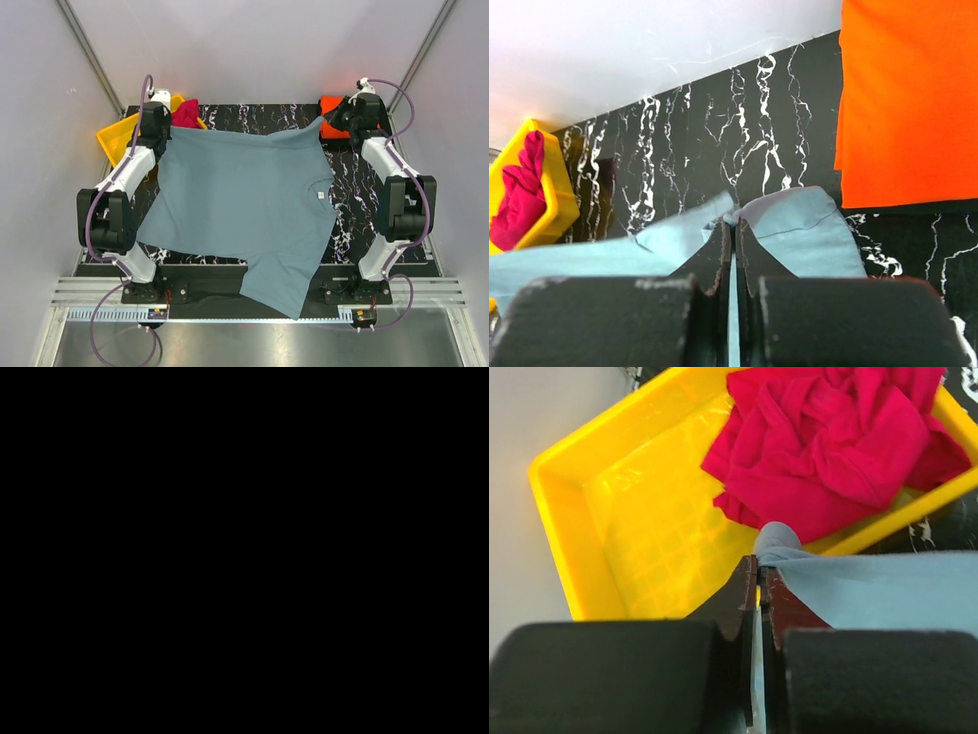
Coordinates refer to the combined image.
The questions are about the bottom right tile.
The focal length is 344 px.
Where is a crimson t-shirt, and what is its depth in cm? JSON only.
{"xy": [842, 417], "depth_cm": 27.2}
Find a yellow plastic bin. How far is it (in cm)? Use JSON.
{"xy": [632, 532], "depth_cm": 37.5}
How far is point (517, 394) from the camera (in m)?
0.329
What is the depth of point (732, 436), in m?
0.348
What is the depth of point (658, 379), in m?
0.335
